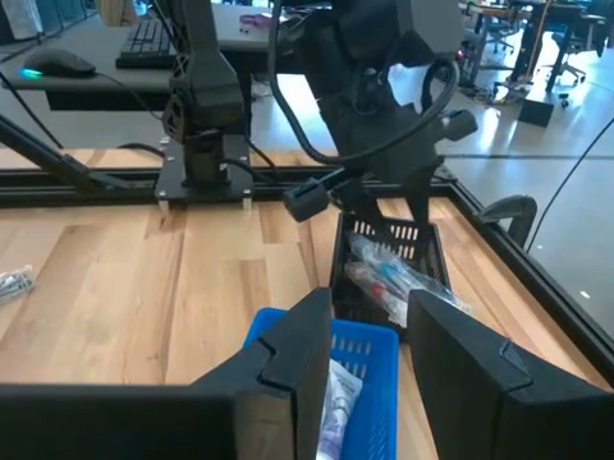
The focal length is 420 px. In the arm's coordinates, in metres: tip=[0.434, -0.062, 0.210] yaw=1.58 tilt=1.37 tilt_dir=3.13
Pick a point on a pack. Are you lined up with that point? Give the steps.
Pack: at (379, 271)
Where the gripper would land if lowered vertically: below the image
Offset right in the image ~ 0.044 m
Offset up in the image ~ 0.234 m
Image right, in the arm's axes = (cos(yaw), sin(yaw)) = (cos(1.58), sin(1.58)) = (-0.009, 1.000)
Image up, in the arm's axes = (-sin(yaw), cos(yaw)) = (-1.000, -0.009)
Move = offset right * image right + offset up * image up = 0.044 * (-0.009, 1.000) + 0.234 * (-1.000, -0.009) = (-0.234, 0.042) m
Target = tip + move = (0.434, -0.062) + (-0.234, 0.042) = (0.200, -0.020) m
Distance to move = sqrt((-0.234)**2 + 0.042**2) = 0.238 m
Lined up (within 0.02 m)? 0.238 >= 0.02, so no
